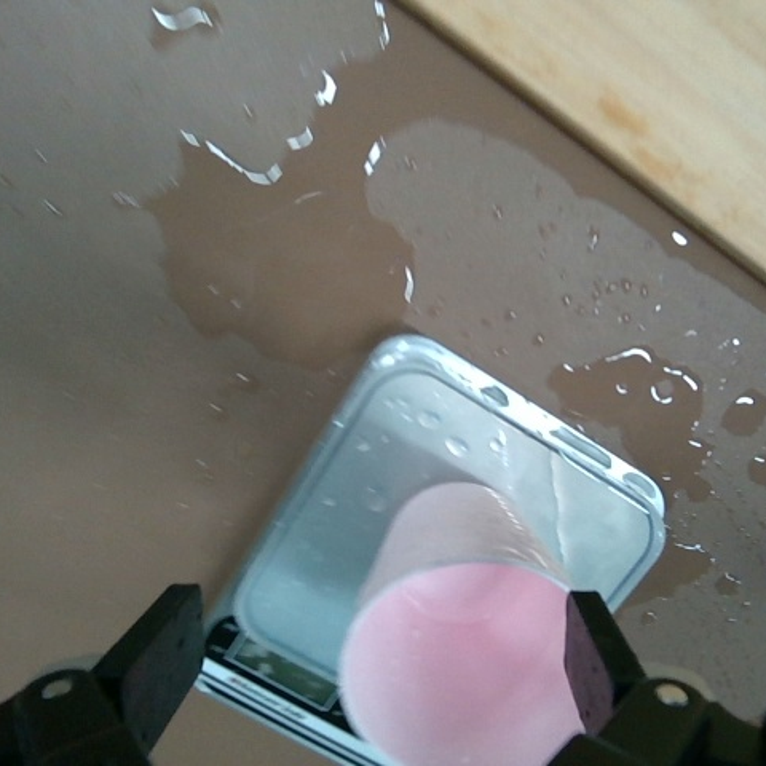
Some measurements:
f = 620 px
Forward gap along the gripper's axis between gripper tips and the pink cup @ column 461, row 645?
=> approximately 43 mm
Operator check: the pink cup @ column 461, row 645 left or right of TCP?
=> right
